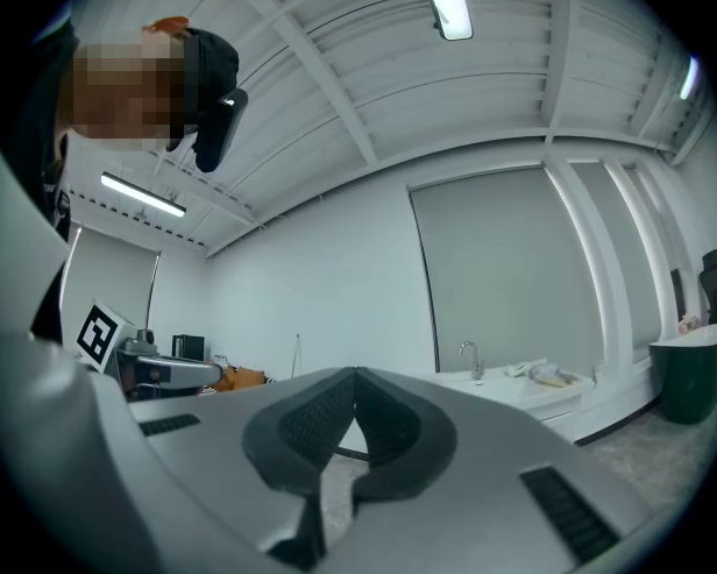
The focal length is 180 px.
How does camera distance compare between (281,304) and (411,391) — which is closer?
(411,391)

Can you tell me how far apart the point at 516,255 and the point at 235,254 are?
12.139 feet

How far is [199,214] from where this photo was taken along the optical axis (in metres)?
2.046

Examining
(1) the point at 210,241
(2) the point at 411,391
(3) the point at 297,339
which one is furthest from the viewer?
(1) the point at 210,241

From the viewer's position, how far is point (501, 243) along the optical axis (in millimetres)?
1211

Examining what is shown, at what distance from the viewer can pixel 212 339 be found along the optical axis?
247.9 centimetres

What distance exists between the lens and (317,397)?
75 millimetres

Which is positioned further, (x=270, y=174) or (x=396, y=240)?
(x=270, y=174)

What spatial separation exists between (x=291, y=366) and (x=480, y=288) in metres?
1.860

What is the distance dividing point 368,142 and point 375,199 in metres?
0.534

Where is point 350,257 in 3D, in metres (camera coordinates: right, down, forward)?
(-0.070, -0.267, 1.593)

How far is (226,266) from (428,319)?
327.9 centimetres

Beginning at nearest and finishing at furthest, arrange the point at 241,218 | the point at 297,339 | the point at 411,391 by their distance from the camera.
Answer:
the point at 411,391
the point at 297,339
the point at 241,218

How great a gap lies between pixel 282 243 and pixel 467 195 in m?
2.135

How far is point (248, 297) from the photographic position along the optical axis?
7.133ft

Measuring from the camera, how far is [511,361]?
40.38 inches

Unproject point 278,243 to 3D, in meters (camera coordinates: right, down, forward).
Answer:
(-1.025, -0.552, 2.109)

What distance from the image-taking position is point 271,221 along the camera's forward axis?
2.314 m

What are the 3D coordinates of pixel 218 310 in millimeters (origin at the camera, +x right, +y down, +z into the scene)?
(-2400, 407, 2535)

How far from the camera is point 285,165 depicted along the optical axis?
62.77 inches

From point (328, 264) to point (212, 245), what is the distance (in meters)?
2.982

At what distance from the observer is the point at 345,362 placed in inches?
55.22

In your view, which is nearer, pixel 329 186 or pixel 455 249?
pixel 455 249
